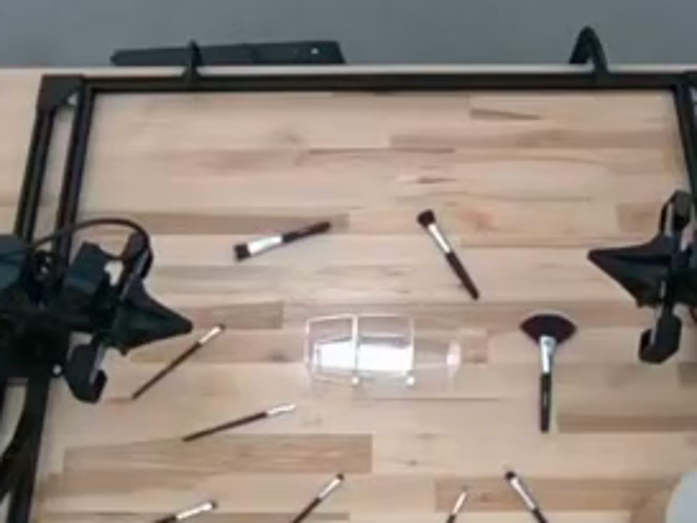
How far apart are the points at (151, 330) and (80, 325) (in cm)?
7.4
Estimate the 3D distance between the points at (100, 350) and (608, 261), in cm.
54.0
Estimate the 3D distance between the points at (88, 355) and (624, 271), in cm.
55.6
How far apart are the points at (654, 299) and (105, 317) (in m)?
0.571
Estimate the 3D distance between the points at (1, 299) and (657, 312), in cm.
66.7
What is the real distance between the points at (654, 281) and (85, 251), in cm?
58.1
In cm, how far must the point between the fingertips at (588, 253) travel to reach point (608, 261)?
2.4
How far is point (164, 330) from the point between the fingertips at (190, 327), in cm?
2.7
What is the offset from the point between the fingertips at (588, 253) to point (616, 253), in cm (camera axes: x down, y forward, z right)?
-0.1, -1.0, 2.7
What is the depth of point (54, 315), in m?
0.843
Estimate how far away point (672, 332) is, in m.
0.816
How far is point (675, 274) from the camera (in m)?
0.866
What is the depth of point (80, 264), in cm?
80.4
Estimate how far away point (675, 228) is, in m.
0.887
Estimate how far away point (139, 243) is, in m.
0.883
